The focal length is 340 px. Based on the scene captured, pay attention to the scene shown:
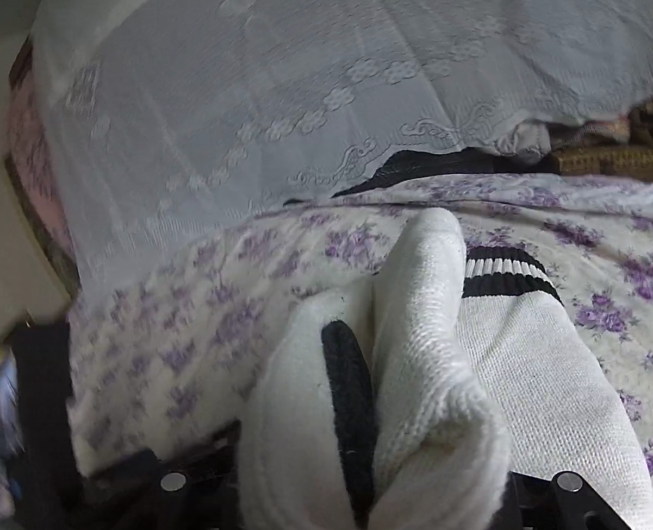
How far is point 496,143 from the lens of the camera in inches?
17.94

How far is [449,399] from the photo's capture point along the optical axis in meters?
0.078

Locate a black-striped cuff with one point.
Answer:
(522,288)

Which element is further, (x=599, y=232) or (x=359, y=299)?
(x=599, y=232)

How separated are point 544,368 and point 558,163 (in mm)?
426

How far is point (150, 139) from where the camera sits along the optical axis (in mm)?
624

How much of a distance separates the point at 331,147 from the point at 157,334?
0.405 metres

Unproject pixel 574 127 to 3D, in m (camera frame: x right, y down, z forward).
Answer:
(0.365, -0.231, 0.380)

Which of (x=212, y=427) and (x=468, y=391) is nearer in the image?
(x=468, y=391)

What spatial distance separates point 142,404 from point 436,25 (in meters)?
0.615

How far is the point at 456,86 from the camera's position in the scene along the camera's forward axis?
17.26 inches

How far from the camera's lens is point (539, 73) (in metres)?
0.361

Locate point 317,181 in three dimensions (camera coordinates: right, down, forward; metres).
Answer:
(-0.019, -0.153, 0.602)

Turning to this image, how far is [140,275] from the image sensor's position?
71.2 cm

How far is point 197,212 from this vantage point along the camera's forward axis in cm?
69.2

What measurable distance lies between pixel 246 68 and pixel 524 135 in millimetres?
480

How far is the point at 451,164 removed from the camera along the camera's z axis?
1.665 ft

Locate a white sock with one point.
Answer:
(424, 364)

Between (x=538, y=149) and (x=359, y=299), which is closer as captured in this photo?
(x=359, y=299)
